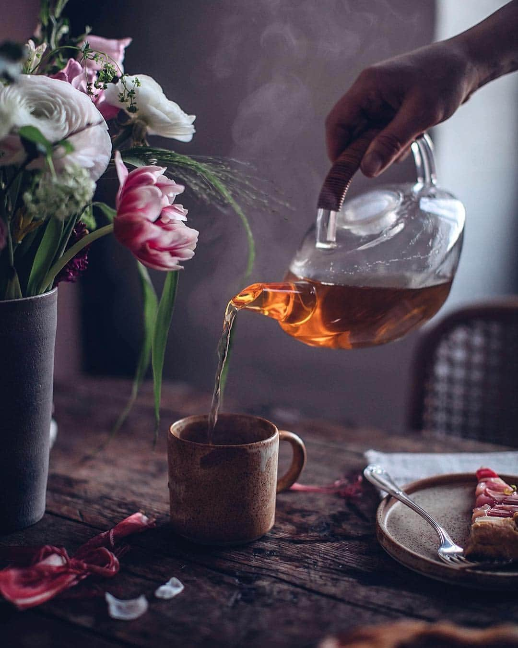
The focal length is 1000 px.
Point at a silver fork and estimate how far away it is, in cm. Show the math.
Position in the image: (442, 533)
Edge pixels: (370, 464), (468, 566)
Size in pixels = √((468 − 370)² + (566 − 464)²) = 141 px
True size ≈ 10.3 cm
Distance = focal length × true size / size in pixels = 1000 × 10.3 / 141 = 73.0 cm
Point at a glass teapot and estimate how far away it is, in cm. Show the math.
Position in the image: (368, 260)
Edge pixels: (287, 331), (448, 192)
Size in pixels = √((448 − 287)² + (331 − 192)²) = 213 px
True size ≈ 16.8 cm
Distance = focal length × true size / size in pixels = 1000 × 16.8 / 213 = 78.9 cm
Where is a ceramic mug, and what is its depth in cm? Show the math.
Position in the image: (227, 477)
Edge pixels: (181, 534), (270, 423)
Size in pixels = √((270 − 181)² + (534 − 423)²) = 142 px
True size ≈ 10.2 cm
Distance = focal length × true size / size in pixels = 1000 × 10.2 / 142 = 71.8 cm
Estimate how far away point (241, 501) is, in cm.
70.7
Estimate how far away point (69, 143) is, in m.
0.639
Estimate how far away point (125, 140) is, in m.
0.753
